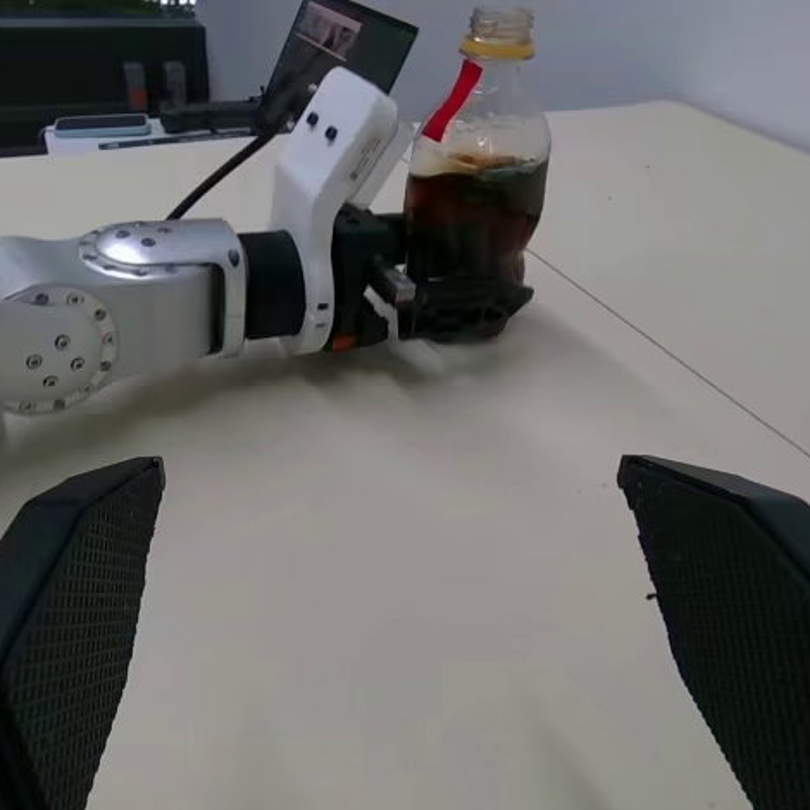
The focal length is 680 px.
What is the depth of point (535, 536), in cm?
27.2
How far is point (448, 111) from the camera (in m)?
0.308
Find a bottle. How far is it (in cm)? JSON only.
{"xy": [476, 185], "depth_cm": 30.9}
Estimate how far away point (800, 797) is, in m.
0.065
